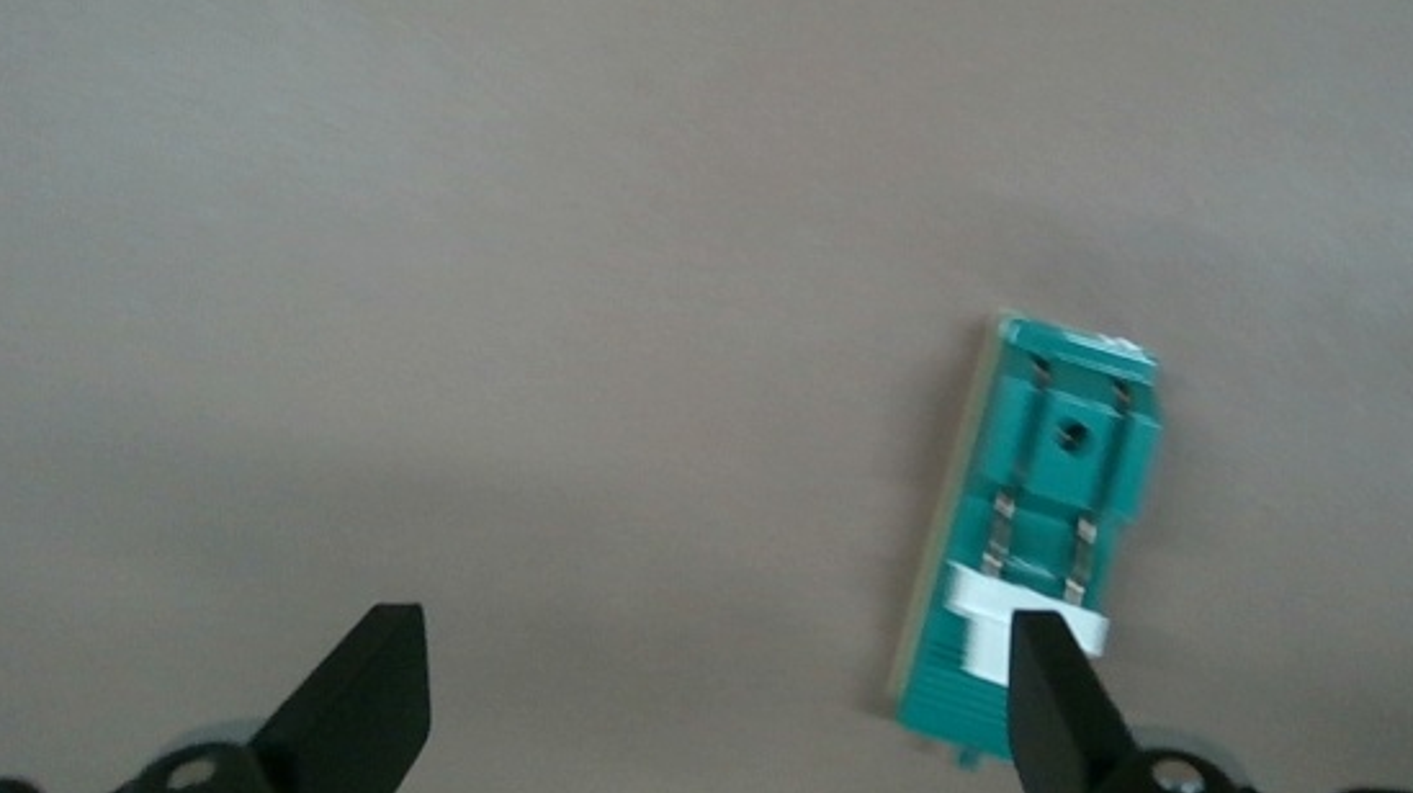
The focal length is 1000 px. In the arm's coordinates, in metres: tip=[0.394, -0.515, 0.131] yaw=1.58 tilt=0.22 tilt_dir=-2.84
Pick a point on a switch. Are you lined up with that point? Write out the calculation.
Switch: at (1035, 539)
Spot straight below the gripper: (778, 547)
Error right in the picture ~ 0.071 m
Error up in the picture ~ 0.007 m
Picture right, in the arm's axes = (cos(yaw), sin(yaw)) = (cos(1.58), sin(1.58)) = (-0.009, 1.000)
Picture up, in the arm's axes = (-sin(yaw), cos(yaw)) = (-1.000, -0.009)
Move = error right * picture right + error up * picture up = 0.071 * (-0.009, 1.000) + 0.007 * (-1.000, -0.009) = (-0.008, 0.071) m
New position = tip + move = (0.394, -0.515) + (-0.008, 0.071) = (0.386, -0.444) m
Length of the move = sqrt((-0.008)**2 + 0.071**2) = 0.071 m
Lined up (within 0.02 m)? 0.071 >= 0.02, so no
